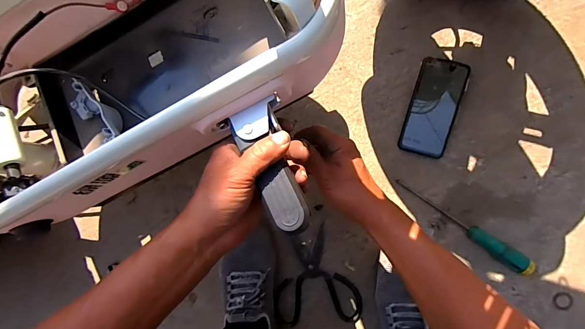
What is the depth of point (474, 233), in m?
0.54
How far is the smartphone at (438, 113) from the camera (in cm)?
55.8
